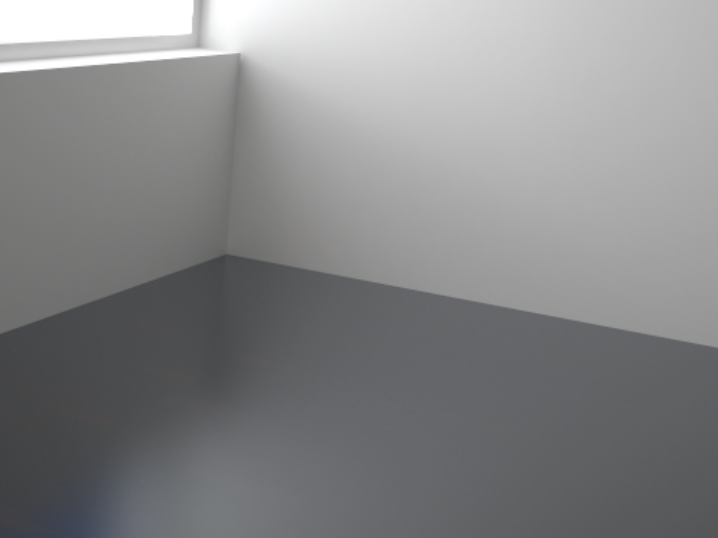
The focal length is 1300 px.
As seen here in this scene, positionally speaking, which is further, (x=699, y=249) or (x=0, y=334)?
(x=699, y=249)

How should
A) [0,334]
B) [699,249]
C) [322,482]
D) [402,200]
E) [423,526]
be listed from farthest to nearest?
[402,200] > [699,249] > [0,334] > [322,482] > [423,526]

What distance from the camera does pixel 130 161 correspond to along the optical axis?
16.2 ft

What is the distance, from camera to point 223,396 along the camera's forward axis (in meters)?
4.04

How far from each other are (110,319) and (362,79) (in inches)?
55.2

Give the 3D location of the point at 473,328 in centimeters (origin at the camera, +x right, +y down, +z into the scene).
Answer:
(43, 22, 488)

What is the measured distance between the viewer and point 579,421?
401cm

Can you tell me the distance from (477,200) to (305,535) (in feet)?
7.36

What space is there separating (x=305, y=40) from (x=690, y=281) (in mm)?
1845

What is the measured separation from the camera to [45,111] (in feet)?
14.6

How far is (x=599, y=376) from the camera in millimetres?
4442

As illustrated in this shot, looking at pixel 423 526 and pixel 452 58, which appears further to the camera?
pixel 452 58

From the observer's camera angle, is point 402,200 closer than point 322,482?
No

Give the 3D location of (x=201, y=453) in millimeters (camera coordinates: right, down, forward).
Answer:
(-413, 483, 3623)

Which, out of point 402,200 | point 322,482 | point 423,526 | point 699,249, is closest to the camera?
point 423,526

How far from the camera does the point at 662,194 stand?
482 cm

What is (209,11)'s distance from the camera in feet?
18.1

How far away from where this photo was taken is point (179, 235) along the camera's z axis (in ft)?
17.5

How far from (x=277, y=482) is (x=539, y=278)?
6.38 feet

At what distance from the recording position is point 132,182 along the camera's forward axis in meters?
4.98

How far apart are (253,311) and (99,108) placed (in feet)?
3.03

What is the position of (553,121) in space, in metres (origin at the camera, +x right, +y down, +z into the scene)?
(0.75, -0.56, 4.96)

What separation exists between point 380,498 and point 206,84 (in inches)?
95.0
